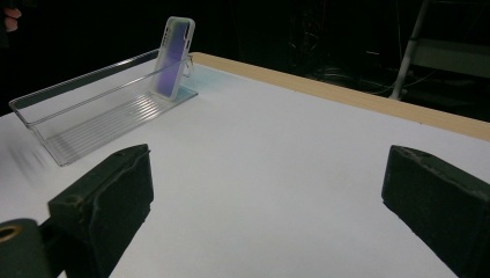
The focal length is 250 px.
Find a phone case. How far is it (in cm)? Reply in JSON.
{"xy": [180, 26], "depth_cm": 44.6}
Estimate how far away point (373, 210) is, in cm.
25.0
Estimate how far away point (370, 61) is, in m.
1.76
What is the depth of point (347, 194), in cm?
26.8
